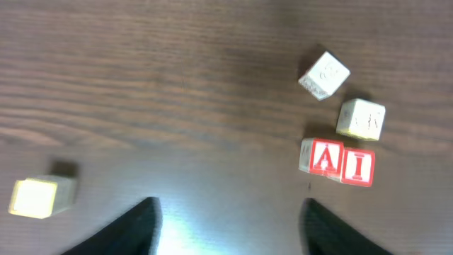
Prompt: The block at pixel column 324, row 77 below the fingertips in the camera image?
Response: No

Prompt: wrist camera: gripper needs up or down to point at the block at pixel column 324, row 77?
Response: Up

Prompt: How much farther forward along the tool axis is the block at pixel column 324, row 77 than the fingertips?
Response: 0.14 metres

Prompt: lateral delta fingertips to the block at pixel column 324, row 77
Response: 0.09 metres to the right

